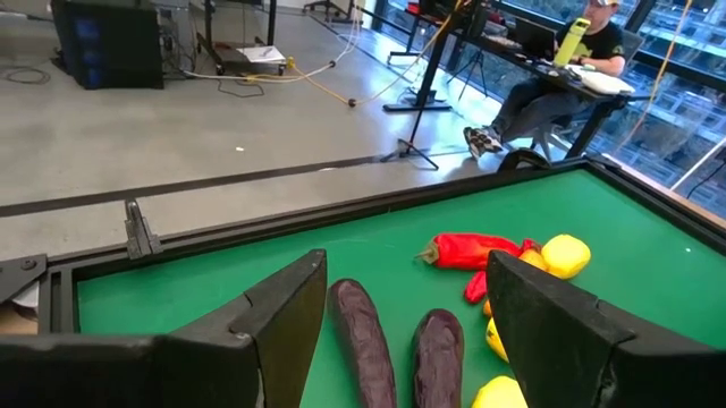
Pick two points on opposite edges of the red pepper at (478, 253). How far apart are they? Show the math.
Real size: about 3.9 cm
Edge pixels: (478, 234), (478, 269)
Size in pixels = 269 - 234 = 35 px
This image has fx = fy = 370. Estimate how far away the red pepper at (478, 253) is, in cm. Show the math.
Depth = focal length * real size / size in pixels = 370 * 3.9 / 35 = 41.2 cm
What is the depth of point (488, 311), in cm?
35.6
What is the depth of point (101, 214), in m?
1.435
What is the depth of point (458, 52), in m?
3.513
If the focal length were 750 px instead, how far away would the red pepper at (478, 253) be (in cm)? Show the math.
Depth = focal length * real size / size in pixels = 750 * 3.9 / 35 = 83.6 cm
